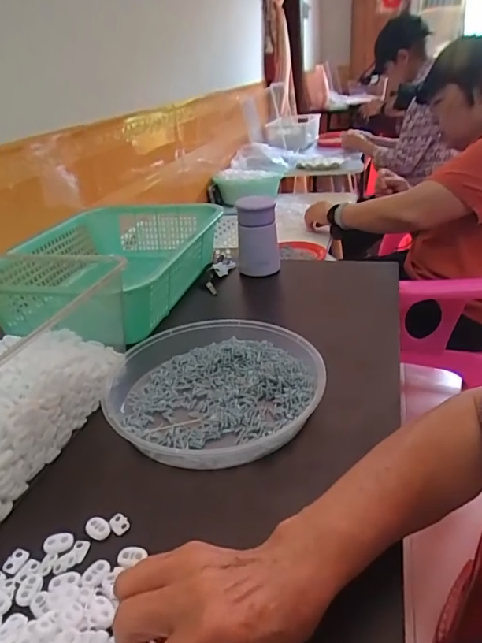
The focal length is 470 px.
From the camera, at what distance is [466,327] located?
111.6 centimetres

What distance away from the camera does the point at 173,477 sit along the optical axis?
42.7cm

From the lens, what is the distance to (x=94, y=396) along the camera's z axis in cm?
51.4

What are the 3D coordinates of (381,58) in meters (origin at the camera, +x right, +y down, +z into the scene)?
(0.642, -1.199, 2.133)

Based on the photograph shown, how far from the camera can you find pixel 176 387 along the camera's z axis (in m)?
0.546

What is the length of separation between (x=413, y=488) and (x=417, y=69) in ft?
7.203

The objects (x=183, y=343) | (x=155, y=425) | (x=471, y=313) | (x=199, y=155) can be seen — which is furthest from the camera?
(x=199, y=155)

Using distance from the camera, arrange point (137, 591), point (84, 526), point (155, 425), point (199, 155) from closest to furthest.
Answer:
1. point (137, 591)
2. point (84, 526)
3. point (155, 425)
4. point (199, 155)

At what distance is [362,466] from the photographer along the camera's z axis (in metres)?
0.343

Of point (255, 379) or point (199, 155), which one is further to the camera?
point (199, 155)

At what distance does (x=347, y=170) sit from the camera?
71.17 inches

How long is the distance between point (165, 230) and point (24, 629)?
0.738 m

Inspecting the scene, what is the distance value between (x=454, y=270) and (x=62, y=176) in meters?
1.040

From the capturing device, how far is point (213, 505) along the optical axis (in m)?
0.396

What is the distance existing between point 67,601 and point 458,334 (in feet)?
3.431

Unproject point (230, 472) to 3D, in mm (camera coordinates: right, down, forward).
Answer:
(-10, 137, 425)

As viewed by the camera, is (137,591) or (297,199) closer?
(137,591)

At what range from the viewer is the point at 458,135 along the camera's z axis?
3.948 feet

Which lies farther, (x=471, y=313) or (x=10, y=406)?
(x=471, y=313)

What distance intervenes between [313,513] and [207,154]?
179.4cm

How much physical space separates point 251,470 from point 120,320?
0.271 metres

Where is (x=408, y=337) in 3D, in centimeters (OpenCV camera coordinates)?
(40.4, 3.9, 112.7)

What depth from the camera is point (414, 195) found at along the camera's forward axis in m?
1.015
